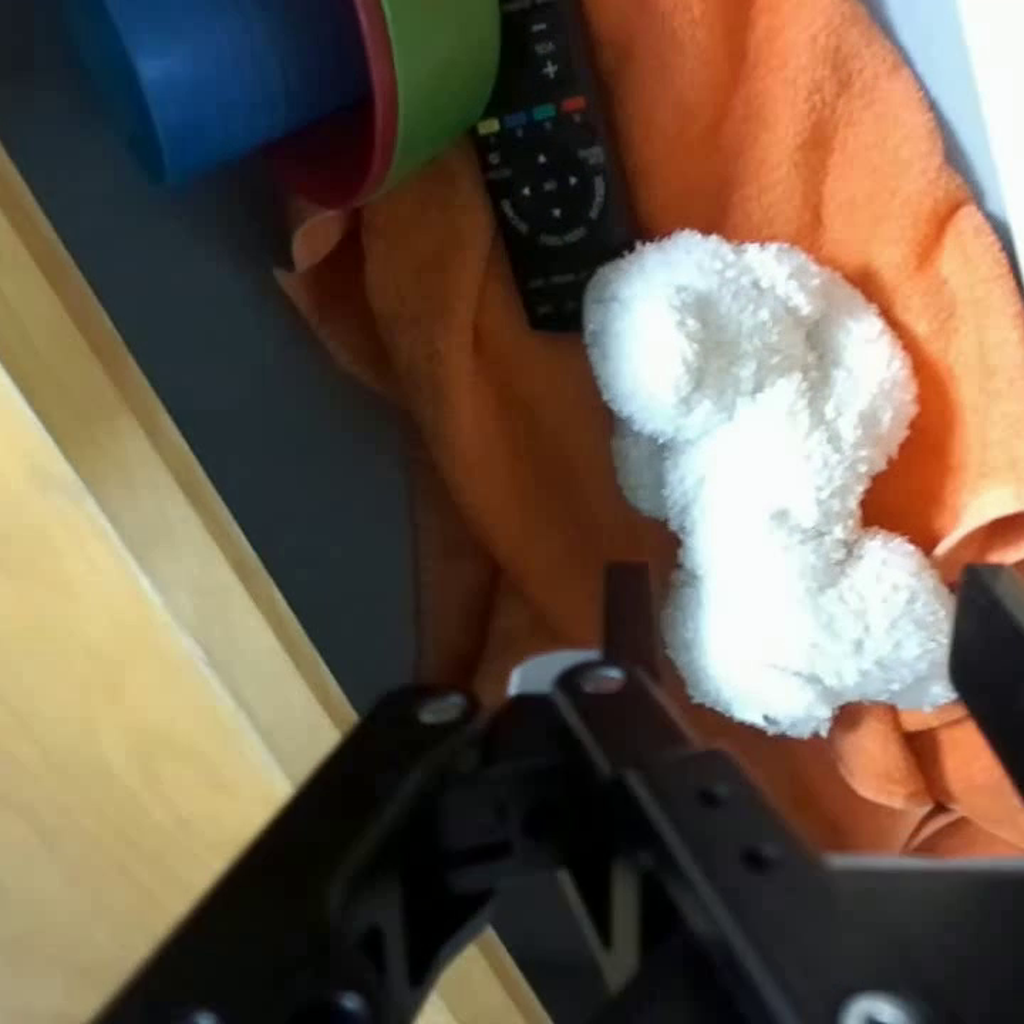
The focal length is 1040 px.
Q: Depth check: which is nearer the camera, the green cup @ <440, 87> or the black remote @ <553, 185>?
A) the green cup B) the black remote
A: A
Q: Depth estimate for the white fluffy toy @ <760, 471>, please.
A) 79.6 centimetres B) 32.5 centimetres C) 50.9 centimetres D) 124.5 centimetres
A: B
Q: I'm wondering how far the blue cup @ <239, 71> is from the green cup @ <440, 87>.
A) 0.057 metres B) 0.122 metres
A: A
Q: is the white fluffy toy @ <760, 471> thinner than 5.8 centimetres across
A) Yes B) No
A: B
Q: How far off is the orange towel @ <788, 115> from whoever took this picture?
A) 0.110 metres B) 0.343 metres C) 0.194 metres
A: B
